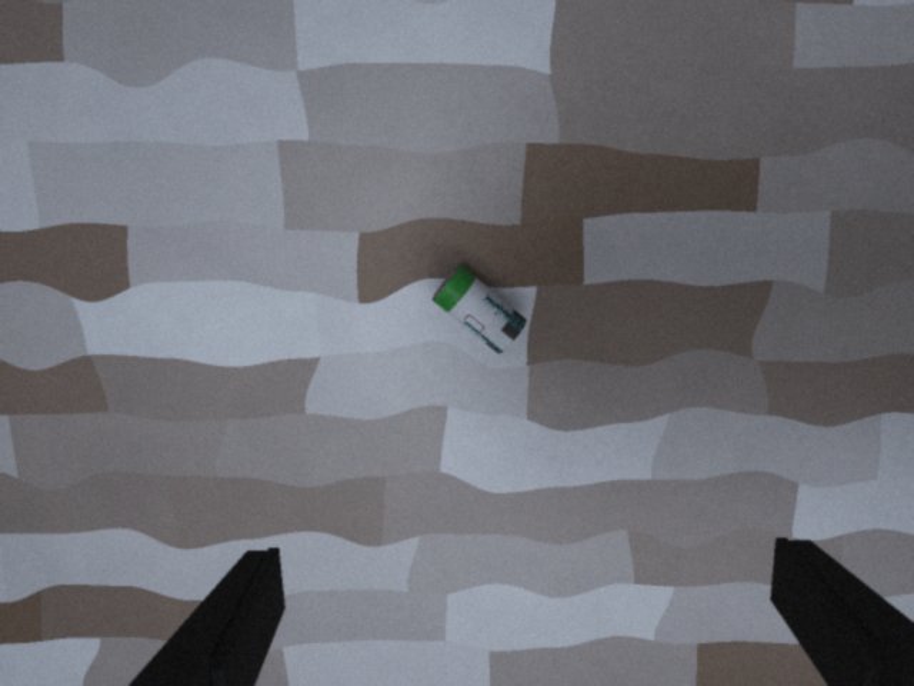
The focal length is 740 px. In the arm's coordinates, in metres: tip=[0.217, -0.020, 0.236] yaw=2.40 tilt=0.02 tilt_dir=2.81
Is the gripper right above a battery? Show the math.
Battery: pixel (479, 309)
Where the gripper would land: (481, 312)
Gap right in the picture ≈ -0.001 m
Gap up in the picture ≈ 0.001 m
Picture right, in the arm's axes = (cos(yaw), sin(yaw)) = (cos(2.40), sin(2.40)) = (-0.737, 0.675)
Picture up, in the arm's axes = (-sin(yaw), cos(yaw)) = (-0.675, -0.737)
Move = gap right × picture right + gap up × picture up = -0.001 × (-0.737, 0.675) + 0.001 × (-0.675, -0.737) = (0.000, -0.001) m
New position = tip + move = (0.217, -0.020) + (0.000, -0.001) = (0.217, -0.021) m
Length of the move = √(0.000² + (-0.001)²) = 0.001 m
Lined up (within 0.02 m)? 0.001 < 0.02, so yes
